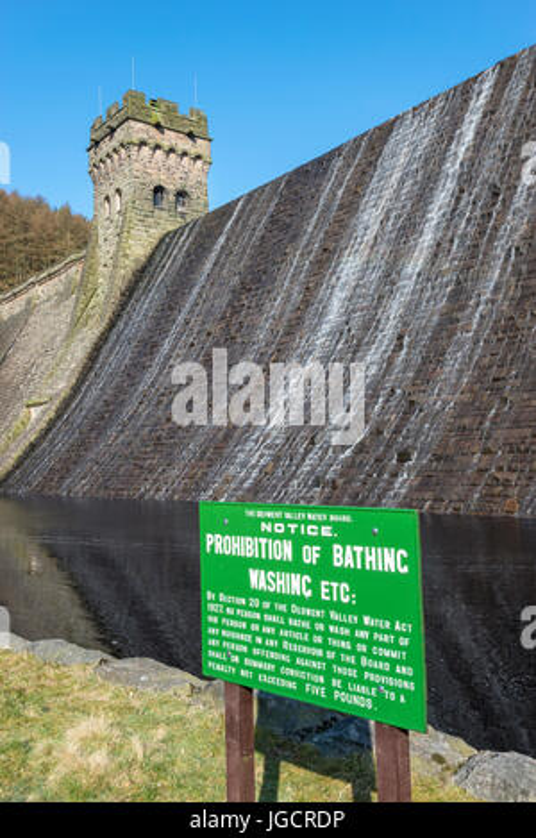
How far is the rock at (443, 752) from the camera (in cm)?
407.4
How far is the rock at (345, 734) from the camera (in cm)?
439.5
